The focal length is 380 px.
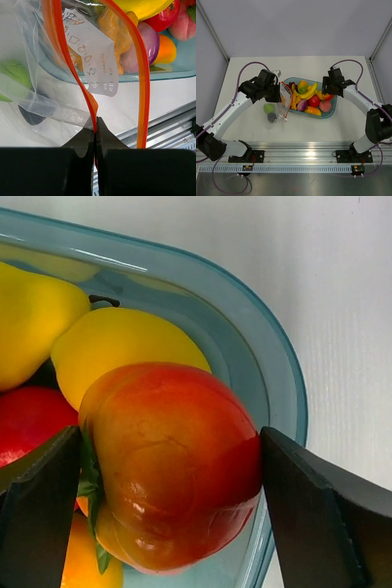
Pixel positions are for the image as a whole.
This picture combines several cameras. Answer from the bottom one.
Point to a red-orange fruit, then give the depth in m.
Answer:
(171, 470), 0.112 m

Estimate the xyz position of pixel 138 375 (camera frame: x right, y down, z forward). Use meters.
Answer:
(-0.020, -0.006, 0.131)

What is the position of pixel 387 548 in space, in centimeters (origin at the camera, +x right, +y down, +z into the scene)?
(3.0, 2.5, 6.2)

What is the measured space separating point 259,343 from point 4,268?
0.134 metres

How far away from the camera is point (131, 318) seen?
0.628ft

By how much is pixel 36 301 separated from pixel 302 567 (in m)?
0.173

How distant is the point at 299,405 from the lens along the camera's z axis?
0.164 metres

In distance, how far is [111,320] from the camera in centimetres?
19.1

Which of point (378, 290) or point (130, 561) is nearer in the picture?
point (130, 561)

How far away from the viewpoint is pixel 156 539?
0.375 feet

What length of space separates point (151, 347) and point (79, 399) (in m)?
0.046

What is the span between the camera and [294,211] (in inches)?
8.68

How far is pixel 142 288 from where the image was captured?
0.211m

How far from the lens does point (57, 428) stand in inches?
7.70

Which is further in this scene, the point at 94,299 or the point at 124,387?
the point at 94,299

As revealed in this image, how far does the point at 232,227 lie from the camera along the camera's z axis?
0.734ft

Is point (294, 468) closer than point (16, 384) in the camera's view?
Yes

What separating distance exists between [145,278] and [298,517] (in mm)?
107
